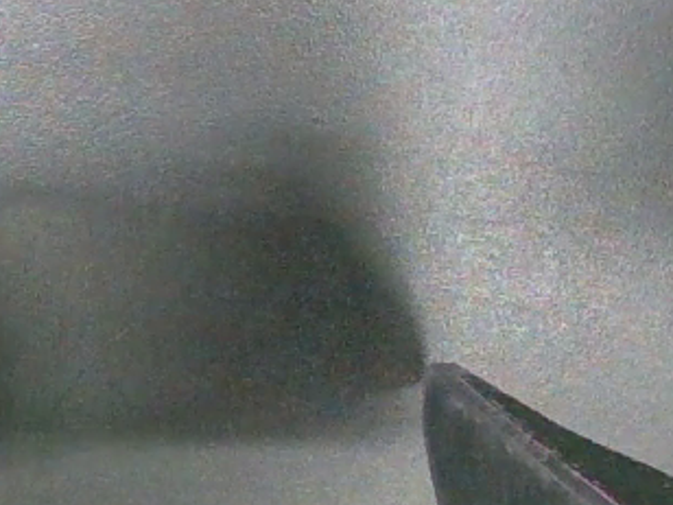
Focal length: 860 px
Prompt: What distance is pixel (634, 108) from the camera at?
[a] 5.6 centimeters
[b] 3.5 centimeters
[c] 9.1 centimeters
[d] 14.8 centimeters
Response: d

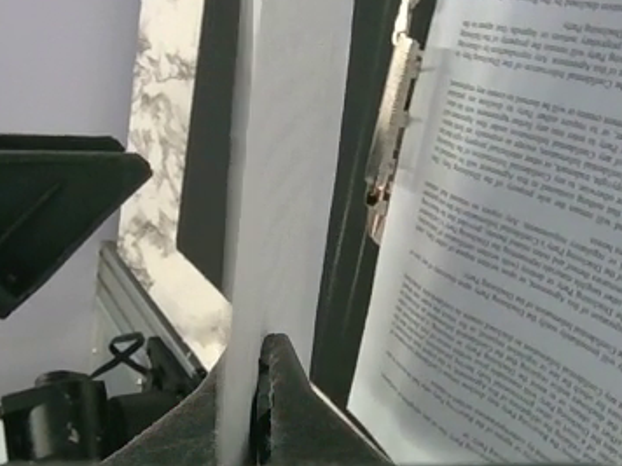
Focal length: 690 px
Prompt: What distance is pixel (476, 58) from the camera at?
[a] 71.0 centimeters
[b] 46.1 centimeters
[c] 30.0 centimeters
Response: c

